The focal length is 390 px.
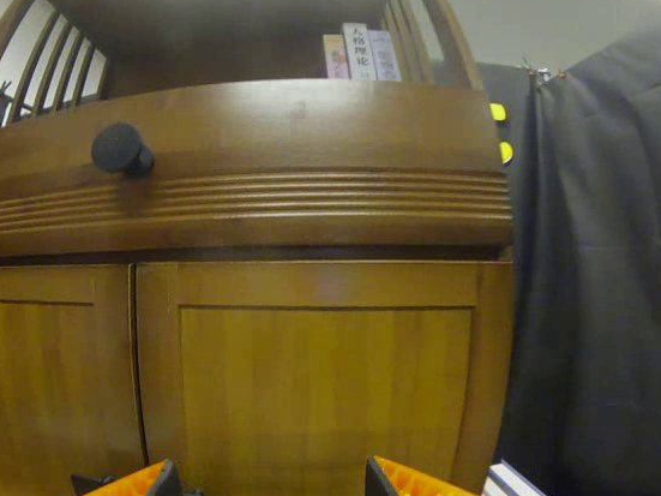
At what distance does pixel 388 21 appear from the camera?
53.5 centimetres

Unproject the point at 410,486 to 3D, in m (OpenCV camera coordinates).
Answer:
(0.033, 0.095, 0.111)

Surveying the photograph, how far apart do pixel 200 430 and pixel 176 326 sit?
9.2 centimetres

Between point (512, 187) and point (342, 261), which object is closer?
point (342, 261)

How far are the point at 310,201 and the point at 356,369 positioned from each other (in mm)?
134

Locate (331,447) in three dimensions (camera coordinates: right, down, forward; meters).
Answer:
(0.005, 0.163, 0.245)

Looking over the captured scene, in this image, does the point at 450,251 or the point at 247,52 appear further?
the point at 247,52

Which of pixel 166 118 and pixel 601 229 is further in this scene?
pixel 601 229

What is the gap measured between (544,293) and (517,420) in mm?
344

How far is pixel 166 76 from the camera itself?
0.639 meters

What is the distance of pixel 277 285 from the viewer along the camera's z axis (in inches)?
9.88

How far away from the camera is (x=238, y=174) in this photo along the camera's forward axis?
26.0 centimetres

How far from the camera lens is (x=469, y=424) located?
250 mm

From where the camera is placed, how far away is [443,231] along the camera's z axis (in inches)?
10.26

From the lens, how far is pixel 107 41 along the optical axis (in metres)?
0.591

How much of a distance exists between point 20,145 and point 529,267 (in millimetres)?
1019

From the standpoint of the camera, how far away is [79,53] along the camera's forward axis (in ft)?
1.824
